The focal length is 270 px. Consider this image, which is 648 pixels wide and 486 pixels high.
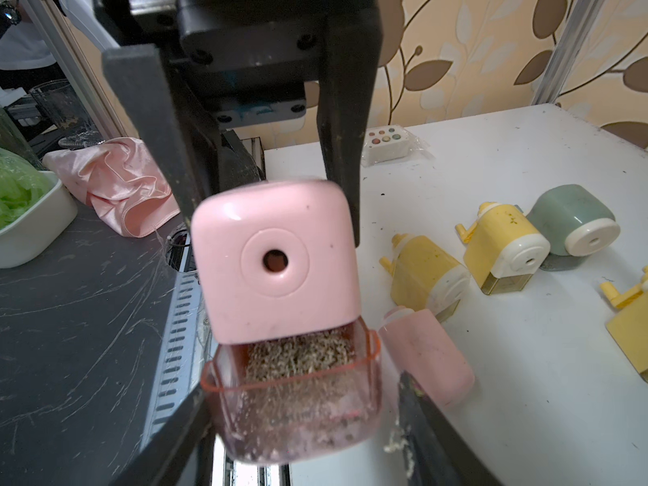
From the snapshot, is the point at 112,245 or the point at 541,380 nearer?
the point at 541,380

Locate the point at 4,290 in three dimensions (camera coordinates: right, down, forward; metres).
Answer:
(-0.457, 0.064, 0.365)

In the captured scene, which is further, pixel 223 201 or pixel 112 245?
pixel 112 245

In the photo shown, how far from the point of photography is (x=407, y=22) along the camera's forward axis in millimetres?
551

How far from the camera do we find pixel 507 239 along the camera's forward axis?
0.298m

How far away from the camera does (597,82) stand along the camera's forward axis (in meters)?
0.591

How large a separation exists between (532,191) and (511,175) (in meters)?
0.044

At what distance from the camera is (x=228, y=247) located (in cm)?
8.1

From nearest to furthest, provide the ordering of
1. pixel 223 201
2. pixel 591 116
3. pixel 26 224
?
pixel 223 201 → pixel 26 224 → pixel 591 116

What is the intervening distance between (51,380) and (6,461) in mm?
65

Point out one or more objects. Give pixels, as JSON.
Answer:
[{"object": "translucent pink tray", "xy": [292, 403]}]

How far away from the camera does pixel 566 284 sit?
344 mm

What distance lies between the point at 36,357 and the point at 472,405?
0.474 m

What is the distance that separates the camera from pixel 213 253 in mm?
82

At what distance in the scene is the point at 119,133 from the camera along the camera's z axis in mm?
558

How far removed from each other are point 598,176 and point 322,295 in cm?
61.6

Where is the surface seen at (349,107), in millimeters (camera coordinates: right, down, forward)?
(9, -44, 95)

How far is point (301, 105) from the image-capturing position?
0.132 meters
